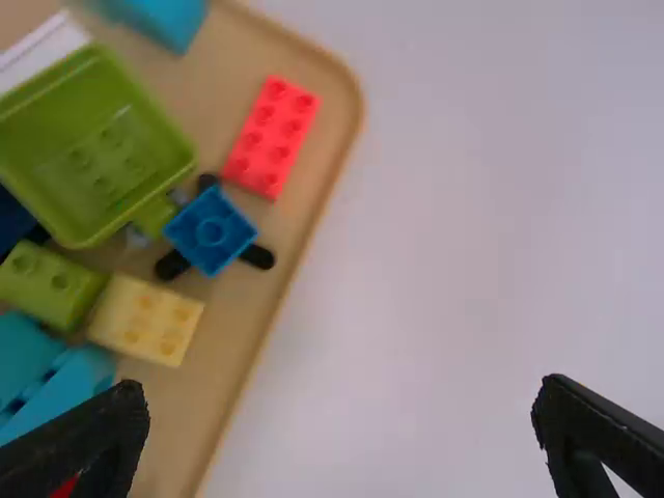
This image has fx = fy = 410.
The estimated width of the pale yellow brick at (145, 320) is 0.04 metres.
In this photo, of the pale yellow brick at (145, 320) and the red brick at (272, 138), the one closer to the camera is the pale yellow brick.
The green brick at (51, 285) appears at a camera distance of 0.17 metres.
